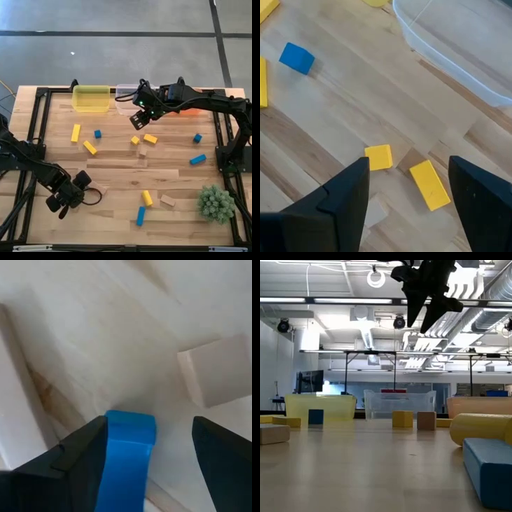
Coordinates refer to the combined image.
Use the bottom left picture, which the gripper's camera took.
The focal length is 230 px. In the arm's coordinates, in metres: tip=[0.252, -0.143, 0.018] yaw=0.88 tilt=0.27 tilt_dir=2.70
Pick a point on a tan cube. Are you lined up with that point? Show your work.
Tan cube: at (218, 370)
Where the gripper would land: (154, 421)
Error right in the image ≈ 0.030 m
Error up in the image ≈ 0.028 m
Image right, in the arm's axes = (cos(yaw), sin(yaw)) = (cos(0.88), sin(0.88)) = (0.637, 0.771)
Image up, in the arm's axes = (-sin(yaw), cos(yaw)) = (-0.771, 0.637)
Move = error right × image right + error up × image up = 0.030 × (0.637, 0.771) + 0.028 × (-0.771, 0.637) = (-0.002, 0.041) m
Target = tip + move = (0.252, -0.143) + (-0.002, 0.041) = (0.250, -0.102) m
Distance to move = √((-0.002)² + 0.041²) = 0.041 m
Lined up (within 0.02 m)? 0.041 ≥ 0.02, so no
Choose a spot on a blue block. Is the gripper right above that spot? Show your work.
Blue block: at (129, 452)
Where the gripper would land: (154, 421)
Error right in the image ≈ -0.013 m
Error up in the image ≈ -0.014 m
Image right, in the arm's axes = (cos(yaw), sin(yaw)) = (cos(0.88), sin(0.88)) = (0.637, 0.771)
Image up, in the arm's axes = (-sin(yaw), cos(yaw)) = (-0.771, 0.637)
Move = error right × image right + error up × image up = -0.013 × (0.637, 0.771) + (-0.014) × (-0.771, 0.637) = (0.003, -0.019) m
Target = tip + move = (0.252, -0.143) + (0.003, -0.019) = (0.255, -0.162) m
Distance to move = √(0.003² + (-0.019)²) = 0.019 m
Lined up (within 0.02 m)? 0.019 < 0.02, so yes
